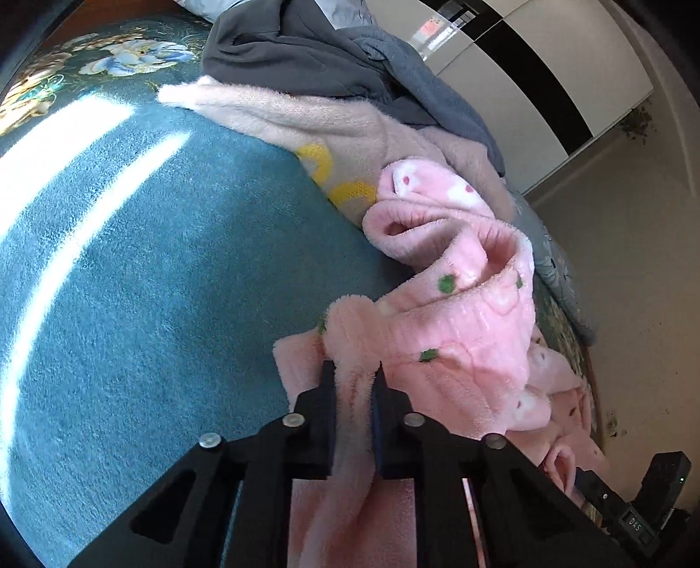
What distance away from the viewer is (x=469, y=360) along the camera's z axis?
0.132m

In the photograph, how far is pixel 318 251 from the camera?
7.36 inches

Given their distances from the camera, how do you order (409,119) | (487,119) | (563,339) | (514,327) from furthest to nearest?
(487,119)
(563,339)
(409,119)
(514,327)

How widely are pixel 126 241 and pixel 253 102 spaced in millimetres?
136

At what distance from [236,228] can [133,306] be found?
0.081 meters

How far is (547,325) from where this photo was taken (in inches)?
19.07

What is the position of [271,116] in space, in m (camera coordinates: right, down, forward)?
(-0.060, -0.143, 0.167)

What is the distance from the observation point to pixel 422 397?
0.116m

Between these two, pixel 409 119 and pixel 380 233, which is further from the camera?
pixel 409 119

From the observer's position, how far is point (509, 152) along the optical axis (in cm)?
137.9

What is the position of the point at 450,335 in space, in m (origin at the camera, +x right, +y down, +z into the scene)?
(0.053, 0.018, 0.132)

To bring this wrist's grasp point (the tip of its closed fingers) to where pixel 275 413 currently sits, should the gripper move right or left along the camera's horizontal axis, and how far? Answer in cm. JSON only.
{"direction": "left", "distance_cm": 3.5}

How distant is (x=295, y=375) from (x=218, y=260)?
0.077 metres

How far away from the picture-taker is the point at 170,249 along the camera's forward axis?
121 millimetres

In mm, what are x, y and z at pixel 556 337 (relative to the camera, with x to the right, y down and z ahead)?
(511, 90, 511)

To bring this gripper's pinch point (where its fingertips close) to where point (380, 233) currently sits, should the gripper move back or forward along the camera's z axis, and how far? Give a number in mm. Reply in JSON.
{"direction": "forward", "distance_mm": 63}

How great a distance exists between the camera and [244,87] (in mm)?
148

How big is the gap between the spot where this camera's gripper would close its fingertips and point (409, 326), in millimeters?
38

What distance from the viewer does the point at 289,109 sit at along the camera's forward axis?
0.156 metres

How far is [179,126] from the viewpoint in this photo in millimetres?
161

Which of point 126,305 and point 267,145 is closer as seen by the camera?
point 126,305

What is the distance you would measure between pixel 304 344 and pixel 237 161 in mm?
159

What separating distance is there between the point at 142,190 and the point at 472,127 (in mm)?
357

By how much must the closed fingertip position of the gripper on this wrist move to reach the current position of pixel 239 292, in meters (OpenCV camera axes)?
(-0.059, -0.039, 0.007)

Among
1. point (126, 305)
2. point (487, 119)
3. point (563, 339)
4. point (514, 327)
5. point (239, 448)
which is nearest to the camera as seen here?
point (239, 448)

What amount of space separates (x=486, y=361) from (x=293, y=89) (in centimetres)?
30.4

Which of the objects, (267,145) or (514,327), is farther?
(267,145)
